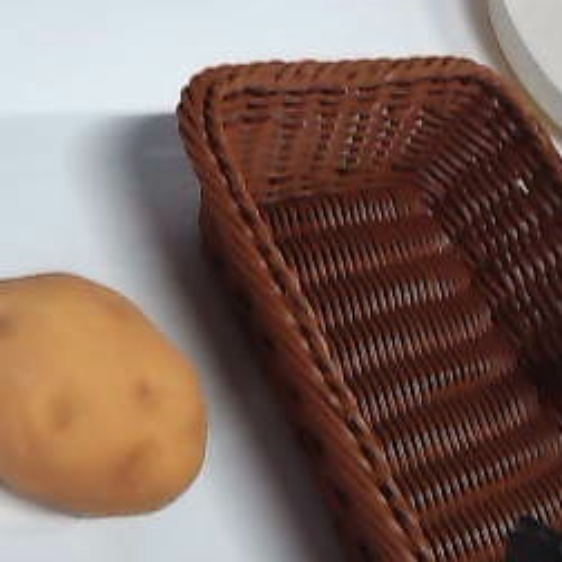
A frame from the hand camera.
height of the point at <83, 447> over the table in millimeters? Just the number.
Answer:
49
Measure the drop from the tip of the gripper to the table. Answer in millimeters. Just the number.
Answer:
190
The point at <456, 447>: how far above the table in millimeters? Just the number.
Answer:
16
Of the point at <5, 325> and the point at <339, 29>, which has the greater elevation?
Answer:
point at <5, 325>
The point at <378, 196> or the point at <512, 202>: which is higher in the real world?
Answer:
point at <512, 202>
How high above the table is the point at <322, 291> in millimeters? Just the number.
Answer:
16
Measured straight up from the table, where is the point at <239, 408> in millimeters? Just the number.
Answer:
0
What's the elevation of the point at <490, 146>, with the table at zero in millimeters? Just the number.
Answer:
55
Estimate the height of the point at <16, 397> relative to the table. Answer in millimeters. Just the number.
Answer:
48
